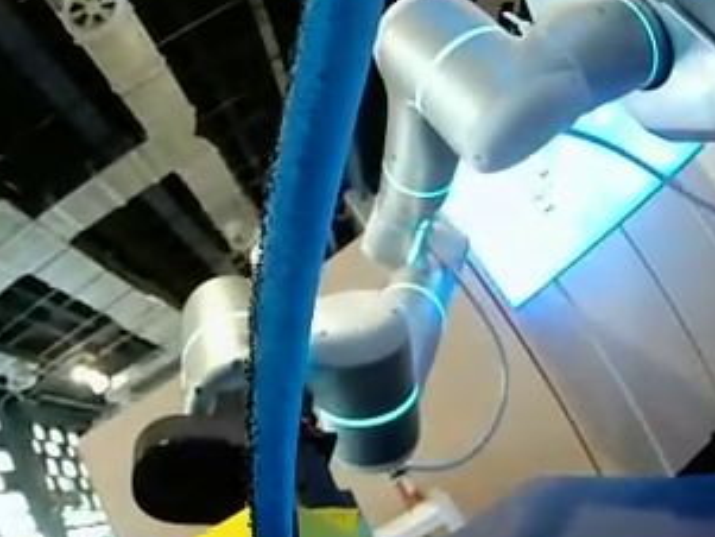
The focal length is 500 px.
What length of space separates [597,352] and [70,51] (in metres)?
5.395

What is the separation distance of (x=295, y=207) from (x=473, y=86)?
402 mm

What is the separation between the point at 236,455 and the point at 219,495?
1.15 inches

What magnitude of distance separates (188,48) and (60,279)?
3665 millimetres

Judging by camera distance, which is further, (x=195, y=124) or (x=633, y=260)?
(x=195, y=124)

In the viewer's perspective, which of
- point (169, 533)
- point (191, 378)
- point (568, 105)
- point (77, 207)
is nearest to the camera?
point (191, 378)

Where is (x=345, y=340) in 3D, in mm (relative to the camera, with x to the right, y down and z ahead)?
(-10, 62, 427)

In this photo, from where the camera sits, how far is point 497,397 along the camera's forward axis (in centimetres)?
207.4

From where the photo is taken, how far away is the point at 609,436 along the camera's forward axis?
1.984 m

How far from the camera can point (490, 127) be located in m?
0.412

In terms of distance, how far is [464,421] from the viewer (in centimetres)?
206.1

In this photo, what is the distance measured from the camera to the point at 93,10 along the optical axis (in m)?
4.003

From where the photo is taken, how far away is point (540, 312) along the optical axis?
2197 millimetres

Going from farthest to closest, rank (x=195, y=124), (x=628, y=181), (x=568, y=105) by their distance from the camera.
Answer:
(x=195, y=124) → (x=628, y=181) → (x=568, y=105)

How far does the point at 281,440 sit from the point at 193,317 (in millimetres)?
396

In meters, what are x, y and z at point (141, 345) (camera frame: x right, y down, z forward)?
(-3.771, 1.325, 8.155)

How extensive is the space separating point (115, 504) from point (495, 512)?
7.423 ft

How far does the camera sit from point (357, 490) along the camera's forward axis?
2.045 m

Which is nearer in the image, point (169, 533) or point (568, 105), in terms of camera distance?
point (568, 105)

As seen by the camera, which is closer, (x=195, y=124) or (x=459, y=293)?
(x=459, y=293)

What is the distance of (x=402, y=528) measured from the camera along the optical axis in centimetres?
162.4

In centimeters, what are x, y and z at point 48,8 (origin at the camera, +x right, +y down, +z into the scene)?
(-292.8, -273.6, 385.4)

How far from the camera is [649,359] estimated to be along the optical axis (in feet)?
6.807
